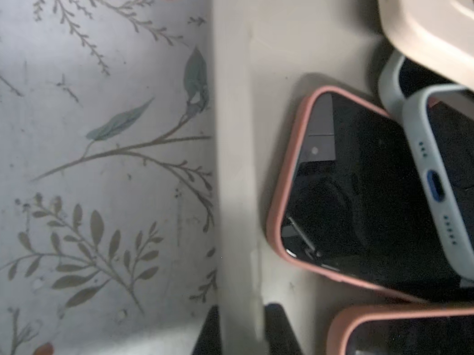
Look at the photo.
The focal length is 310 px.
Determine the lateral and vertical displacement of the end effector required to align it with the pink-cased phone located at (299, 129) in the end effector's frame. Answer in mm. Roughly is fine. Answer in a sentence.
It's 22 millimetres to the right and 39 millimetres up in the gripper's frame.

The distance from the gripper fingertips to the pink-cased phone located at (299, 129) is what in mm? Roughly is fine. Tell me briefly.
67 millimetres, roughly.

